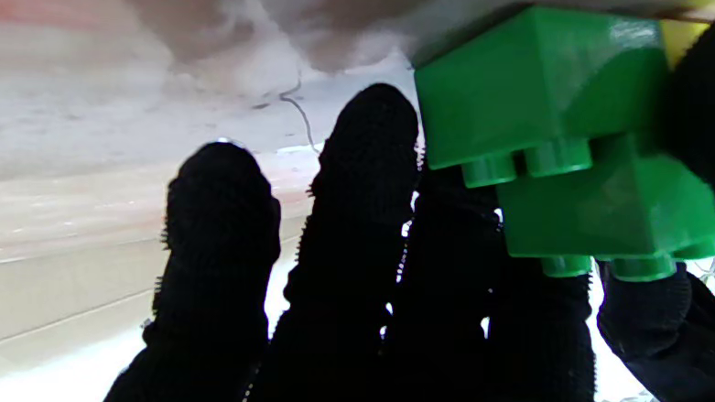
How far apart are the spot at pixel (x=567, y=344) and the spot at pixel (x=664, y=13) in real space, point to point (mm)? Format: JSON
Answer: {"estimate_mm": 67}
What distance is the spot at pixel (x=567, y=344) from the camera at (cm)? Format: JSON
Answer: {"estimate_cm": 10.2}
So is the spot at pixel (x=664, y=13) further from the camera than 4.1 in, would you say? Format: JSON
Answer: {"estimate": false}
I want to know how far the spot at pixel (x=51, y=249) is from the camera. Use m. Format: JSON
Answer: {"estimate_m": 0.358}
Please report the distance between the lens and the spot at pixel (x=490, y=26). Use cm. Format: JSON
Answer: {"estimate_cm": 7.4}
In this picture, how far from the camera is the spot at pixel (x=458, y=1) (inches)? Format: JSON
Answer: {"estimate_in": 2.6}
